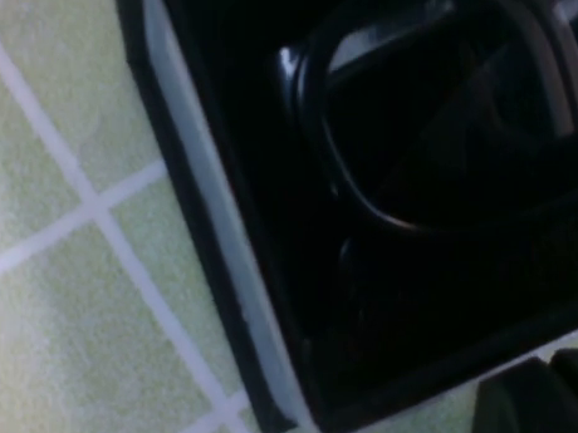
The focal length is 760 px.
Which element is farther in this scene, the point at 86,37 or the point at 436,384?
the point at 86,37

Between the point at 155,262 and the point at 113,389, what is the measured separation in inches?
0.89

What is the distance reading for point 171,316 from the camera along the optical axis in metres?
0.13

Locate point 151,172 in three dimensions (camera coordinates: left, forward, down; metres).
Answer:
(0.024, 0.133, -0.008)

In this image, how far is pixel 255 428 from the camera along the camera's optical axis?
0.415 feet

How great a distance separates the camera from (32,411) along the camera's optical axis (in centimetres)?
12.3

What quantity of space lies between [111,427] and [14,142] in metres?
0.05

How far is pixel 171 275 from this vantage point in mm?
130

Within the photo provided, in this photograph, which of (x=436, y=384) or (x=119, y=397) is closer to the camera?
(x=436, y=384)

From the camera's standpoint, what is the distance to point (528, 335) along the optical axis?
0.09 metres

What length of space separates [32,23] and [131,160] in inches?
1.20

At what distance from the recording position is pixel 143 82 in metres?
0.13

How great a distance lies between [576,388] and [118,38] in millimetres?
94

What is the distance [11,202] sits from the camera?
129mm

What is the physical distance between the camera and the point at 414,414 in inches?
5.12

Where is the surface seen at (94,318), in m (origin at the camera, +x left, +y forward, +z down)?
(0.033, 0.127, 0.017)

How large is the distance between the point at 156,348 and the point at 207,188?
3.1 centimetres

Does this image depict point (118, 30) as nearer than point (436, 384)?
No

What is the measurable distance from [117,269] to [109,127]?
25mm

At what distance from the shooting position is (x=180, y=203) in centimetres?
13.2

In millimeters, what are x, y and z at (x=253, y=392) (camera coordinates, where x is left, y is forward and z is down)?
(6, 127, 30)
